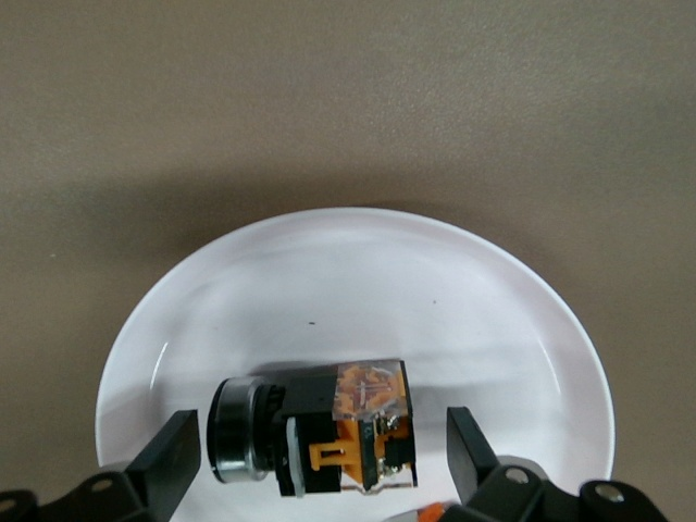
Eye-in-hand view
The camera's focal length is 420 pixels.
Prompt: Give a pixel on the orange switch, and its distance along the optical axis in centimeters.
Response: (315,430), 13.0 centimeters

